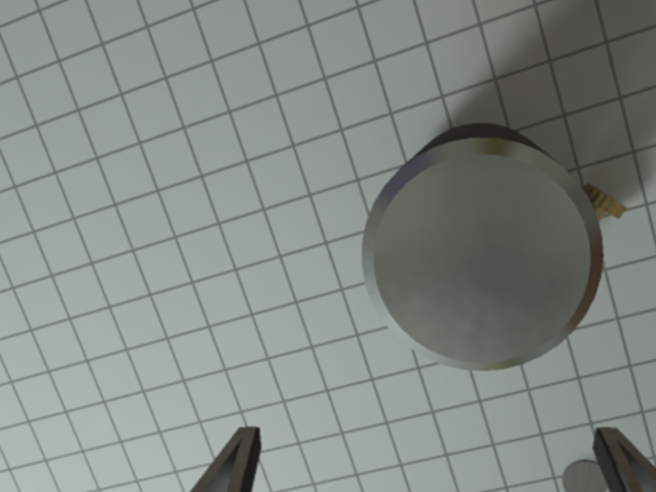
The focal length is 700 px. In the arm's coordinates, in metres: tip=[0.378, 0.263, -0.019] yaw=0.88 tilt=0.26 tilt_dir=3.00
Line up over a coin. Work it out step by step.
Coin: at (583, 480)
Spot straight below the gripper: (440, 346)
Offset right in the image ≈ 0.062 m
Offset up in the image ≈ -0.107 m
Image right, in the arm's axes = (cos(yaw), sin(yaw)) = (cos(0.88), sin(0.88)) = (0.637, 0.771)
Image up, in the arm's axes = (-sin(yaw), cos(yaw)) = (-0.771, 0.637)
Move = offset right × image right + offset up × image up = 0.062 × (0.637, 0.771) + (-0.107) × (-0.771, 0.637) = (0.122, -0.020) m
New position = tip + move = (0.378, 0.263) + (0.122, -0.020) = (0.500, 0.243) m
Distance to move = √(0.122² + (-0.020)²) = 0.124 m
Lined up to begin with (within 0.02 m)? 0.124 ≥ 0.02, so no
